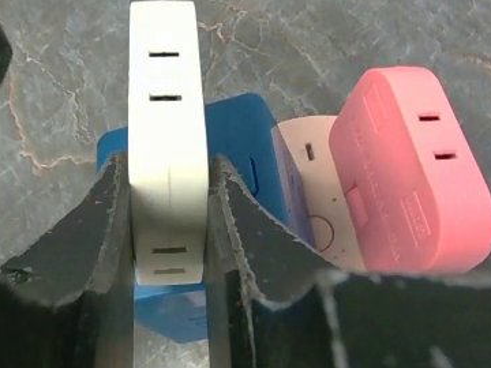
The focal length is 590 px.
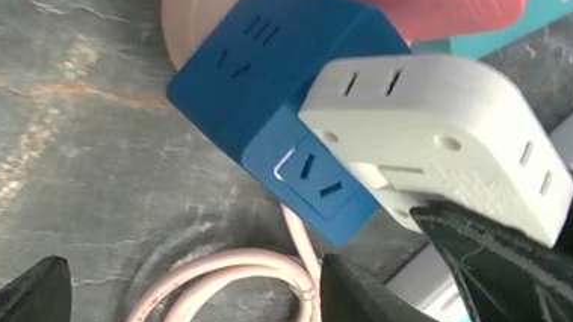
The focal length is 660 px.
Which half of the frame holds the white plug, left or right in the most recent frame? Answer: right
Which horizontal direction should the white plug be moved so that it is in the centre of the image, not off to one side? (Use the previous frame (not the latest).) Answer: right
